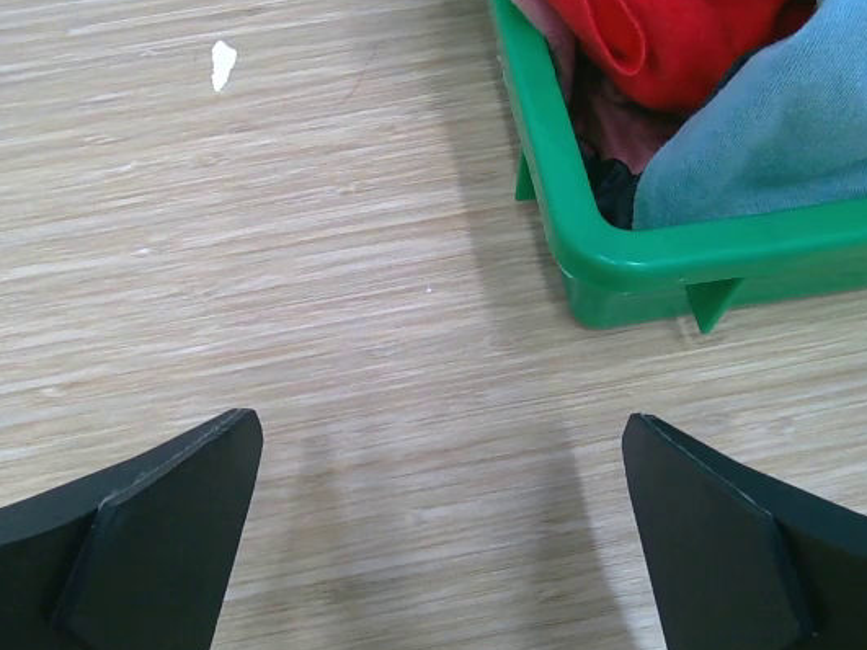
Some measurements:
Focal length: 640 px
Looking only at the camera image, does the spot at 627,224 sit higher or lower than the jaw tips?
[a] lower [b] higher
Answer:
[b] higher
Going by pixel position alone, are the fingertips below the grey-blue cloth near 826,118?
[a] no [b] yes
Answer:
[b] yes
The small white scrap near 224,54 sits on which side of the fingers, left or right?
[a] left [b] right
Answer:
[a] left
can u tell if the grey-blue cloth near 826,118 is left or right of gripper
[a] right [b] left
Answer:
[a] right
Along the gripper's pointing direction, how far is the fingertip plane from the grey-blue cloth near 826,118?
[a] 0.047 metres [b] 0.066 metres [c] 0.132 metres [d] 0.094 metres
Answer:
[a] 0.047 metres
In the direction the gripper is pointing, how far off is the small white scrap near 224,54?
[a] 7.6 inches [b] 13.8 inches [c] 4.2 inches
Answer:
[a] 7.6 inches
